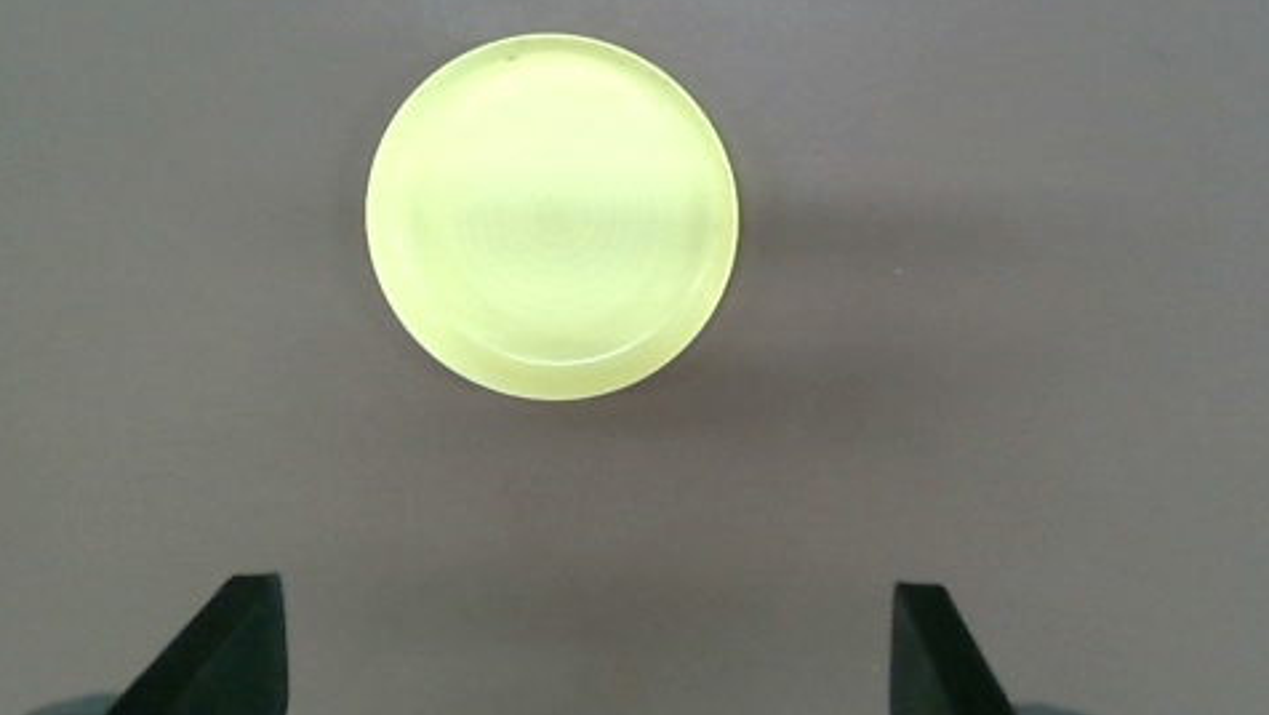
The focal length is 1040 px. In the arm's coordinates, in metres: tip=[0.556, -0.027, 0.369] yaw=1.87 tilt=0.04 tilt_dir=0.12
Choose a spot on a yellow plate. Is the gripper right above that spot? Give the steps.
Yellow plate: pixel (547, 182)
Going straight down, the gripper lands at: (642, 233)
Offset right in the image ≈ -0.047 m
Offset up in the image ≈ 0.026 m
Image right, in the arm's axes = (cos(yaw), sin(yaw)) = (cos(1.87), sin(1.87)) = (-0.295, 0.956)
Image up, in the arm's axes = (-sin(yaw), cos(yaw)) = (-0.956, -0.295)
Move = offset right × image right + offset up × image up = -0.047 × (-0.295, 0.956) + 0.026 × (-0.956, -0.295) = (-0.011, -0.053) m
New position = tip + move = (0.556, -0.027) + (-0.011, -0.053) = (0.545, -0.080) m
Distance to move = √((-0.011)² + (-0.053)²) = 0.054 m
Lined up (within 0.02 m)? 0.054 ≥ 0.02, so no
